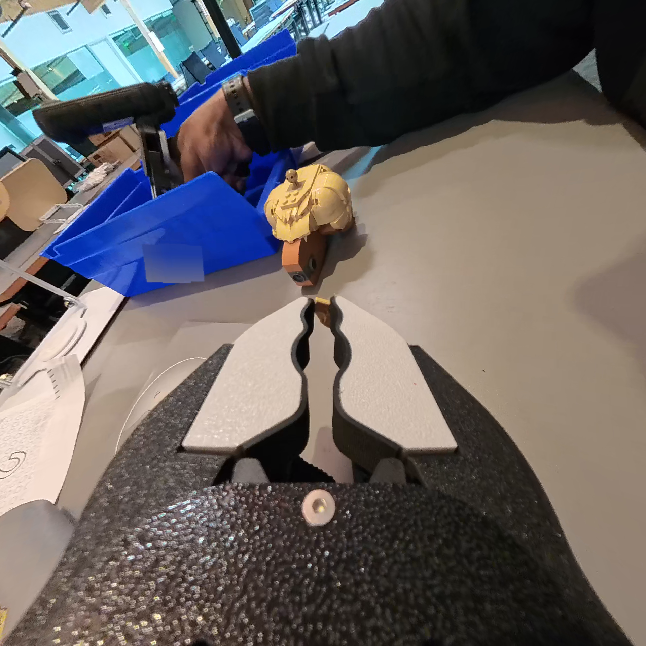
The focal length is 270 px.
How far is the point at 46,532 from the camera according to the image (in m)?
0.174

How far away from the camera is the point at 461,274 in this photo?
191 millimetres

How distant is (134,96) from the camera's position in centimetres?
27.3

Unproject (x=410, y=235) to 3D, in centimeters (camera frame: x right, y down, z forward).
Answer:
(7.6, -7.5, 23.4)

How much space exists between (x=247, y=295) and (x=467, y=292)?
203 millimetres

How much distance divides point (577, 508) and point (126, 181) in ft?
1.997

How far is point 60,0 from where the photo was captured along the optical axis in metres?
4.496

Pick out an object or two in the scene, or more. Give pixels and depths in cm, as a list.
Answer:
- single silver screw [318, 507]: 5.1 cm
- dark grey wristband [239, 96]: 27.8 cm
- black long sleeve [402, 80]: 26.9 cm

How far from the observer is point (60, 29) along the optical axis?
4608 mm

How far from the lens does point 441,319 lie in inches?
7.02

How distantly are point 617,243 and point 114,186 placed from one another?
579 mm

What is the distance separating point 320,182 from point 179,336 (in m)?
0.209

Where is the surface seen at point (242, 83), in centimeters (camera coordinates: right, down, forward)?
(-8.2, -24.5, 27.7)

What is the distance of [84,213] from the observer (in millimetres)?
375

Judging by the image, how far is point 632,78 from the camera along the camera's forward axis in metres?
0.192

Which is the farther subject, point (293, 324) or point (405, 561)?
point (293, 324)

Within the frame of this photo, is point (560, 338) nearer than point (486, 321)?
Yes

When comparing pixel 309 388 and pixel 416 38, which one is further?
pixel 416 38
